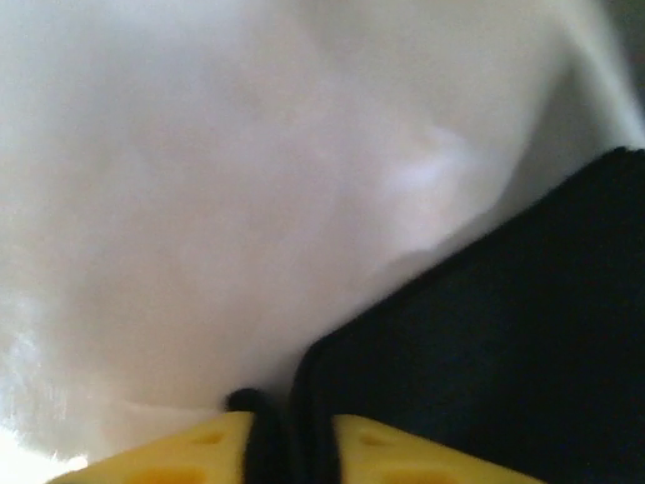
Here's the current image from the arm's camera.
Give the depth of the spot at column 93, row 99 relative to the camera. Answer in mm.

The depth is 73 millimeters.

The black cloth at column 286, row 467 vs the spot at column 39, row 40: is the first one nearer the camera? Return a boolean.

false

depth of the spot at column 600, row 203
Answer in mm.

Close to 104 millimeters.

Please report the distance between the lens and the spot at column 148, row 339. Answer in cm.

It's about 8.5 centimeters away.

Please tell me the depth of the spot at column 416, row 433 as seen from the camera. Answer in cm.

Around 10.1 centimeters.

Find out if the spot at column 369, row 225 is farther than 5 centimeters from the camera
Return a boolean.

true

